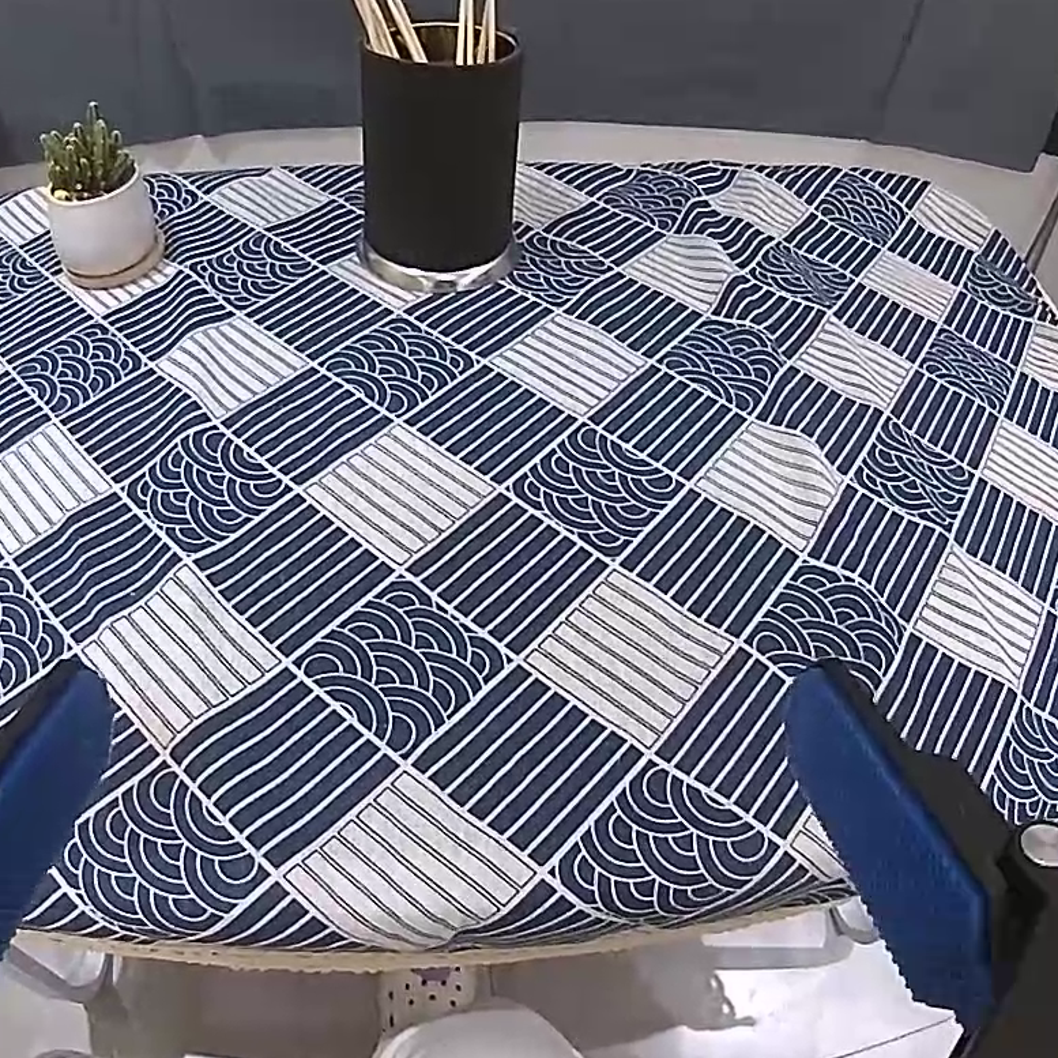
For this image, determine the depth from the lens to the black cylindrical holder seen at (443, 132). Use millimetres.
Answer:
495 millimetres
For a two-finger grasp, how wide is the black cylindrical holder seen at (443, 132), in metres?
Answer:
0.101 metres
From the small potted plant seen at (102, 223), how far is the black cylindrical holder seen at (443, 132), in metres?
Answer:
0.243 metres
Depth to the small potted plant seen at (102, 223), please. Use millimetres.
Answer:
535 millimetres
